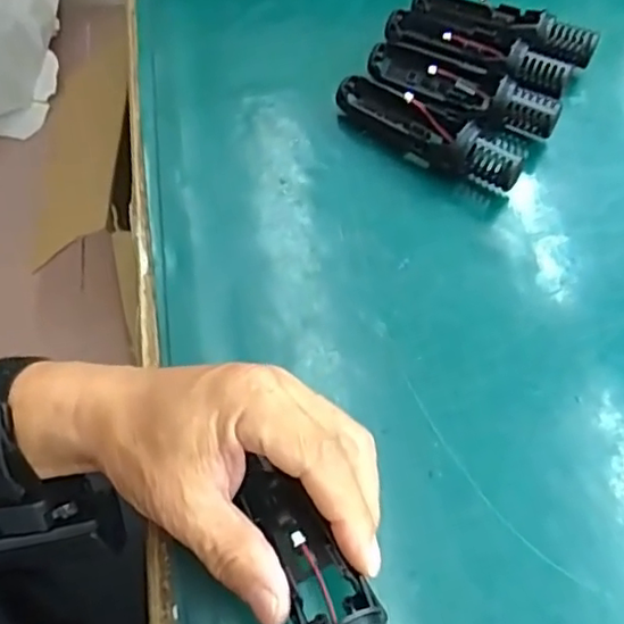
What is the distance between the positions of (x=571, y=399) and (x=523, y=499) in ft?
0.197

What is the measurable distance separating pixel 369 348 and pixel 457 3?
0.263 meters

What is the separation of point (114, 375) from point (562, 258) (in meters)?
0.258

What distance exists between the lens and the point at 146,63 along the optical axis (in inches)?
18.89

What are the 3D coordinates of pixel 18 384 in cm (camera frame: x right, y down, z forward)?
(-13.0, 3.2, 30.9)

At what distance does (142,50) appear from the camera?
1.587 feet

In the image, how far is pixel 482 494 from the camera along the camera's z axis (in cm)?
34.1

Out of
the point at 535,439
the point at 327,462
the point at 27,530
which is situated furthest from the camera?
the point at 535,439

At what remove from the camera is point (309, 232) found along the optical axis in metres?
0.412

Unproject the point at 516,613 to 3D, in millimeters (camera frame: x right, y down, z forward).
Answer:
(94, 138, 316)

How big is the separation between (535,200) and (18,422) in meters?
0.311

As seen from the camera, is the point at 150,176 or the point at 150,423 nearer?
the point at 150,423

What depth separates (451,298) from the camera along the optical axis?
1.291 ft

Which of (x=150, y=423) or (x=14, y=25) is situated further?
(x=14, y=25)

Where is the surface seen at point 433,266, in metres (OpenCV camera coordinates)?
(0.071, -0.026, 0.405)

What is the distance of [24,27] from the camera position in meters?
1.389

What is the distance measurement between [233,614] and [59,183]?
4.102 feet

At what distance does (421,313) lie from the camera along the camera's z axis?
0.388m

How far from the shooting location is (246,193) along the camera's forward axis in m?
0.421

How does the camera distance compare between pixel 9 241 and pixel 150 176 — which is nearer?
pixel 150 176

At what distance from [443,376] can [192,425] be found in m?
0.151

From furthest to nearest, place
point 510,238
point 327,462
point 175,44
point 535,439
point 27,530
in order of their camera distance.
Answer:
point 175,44, point 510,238, point 535,439, point 27,530, point 327,462

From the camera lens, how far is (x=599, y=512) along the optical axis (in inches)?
13.25
